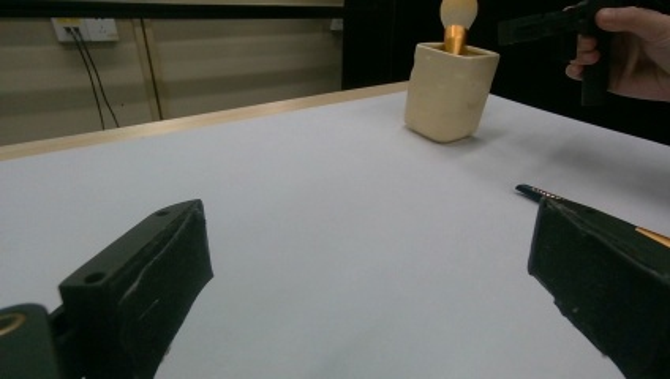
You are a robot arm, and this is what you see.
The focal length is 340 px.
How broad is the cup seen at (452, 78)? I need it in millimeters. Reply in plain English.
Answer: The physical width of the cup seen at (452, 78) comes out to 96 millimeters.
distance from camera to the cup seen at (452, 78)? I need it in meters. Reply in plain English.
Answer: The cup seen at (452, 78) sits 0.392 meters from the camera.
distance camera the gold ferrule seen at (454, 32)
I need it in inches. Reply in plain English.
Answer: The distance between the lens and the gold ferrule seen at (454, 32) is 17.1 inches.
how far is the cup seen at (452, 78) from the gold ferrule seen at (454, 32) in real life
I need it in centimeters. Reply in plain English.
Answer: The direct distance between the gold ferrule seen at (454, 32) and the cup seen at (452, 78) works out to 8.6 centimeters.
